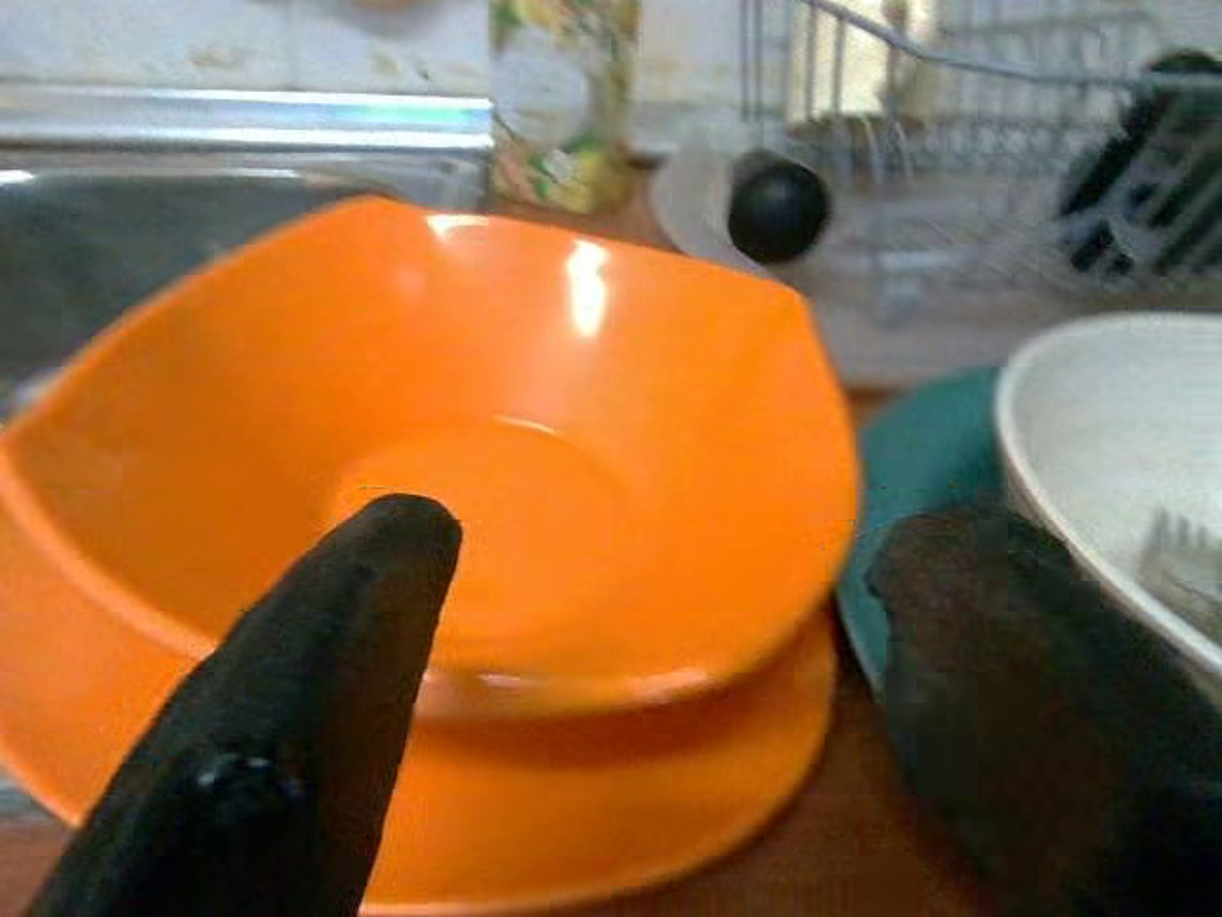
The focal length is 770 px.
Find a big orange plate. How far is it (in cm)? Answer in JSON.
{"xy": [625, 415], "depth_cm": 24.8}
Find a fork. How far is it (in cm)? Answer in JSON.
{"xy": [1180, 554], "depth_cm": 21.6}
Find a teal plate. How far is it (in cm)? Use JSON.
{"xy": [927, 449], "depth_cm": 24.4}
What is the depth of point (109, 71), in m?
0.512
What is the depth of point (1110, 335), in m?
0.217
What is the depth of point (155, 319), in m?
0.203
